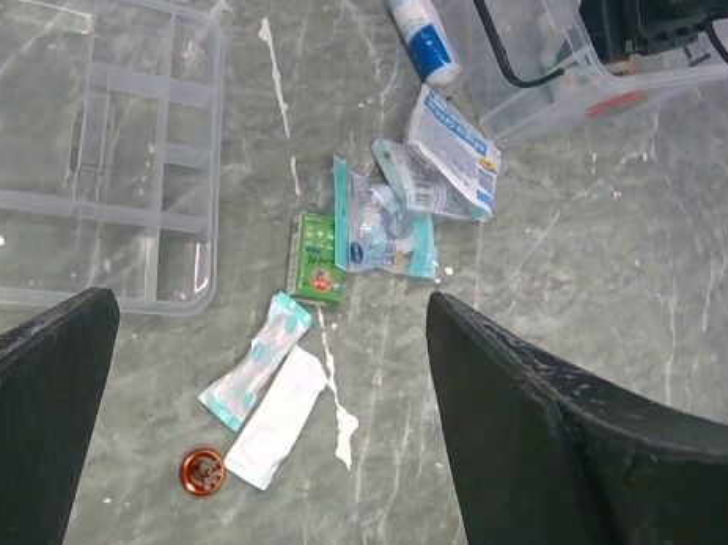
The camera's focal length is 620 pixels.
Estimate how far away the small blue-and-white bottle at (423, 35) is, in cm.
48.7
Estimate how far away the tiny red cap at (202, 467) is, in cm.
32.9
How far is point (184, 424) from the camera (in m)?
0.36
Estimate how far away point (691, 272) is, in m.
0.60
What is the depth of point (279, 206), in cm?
42.6
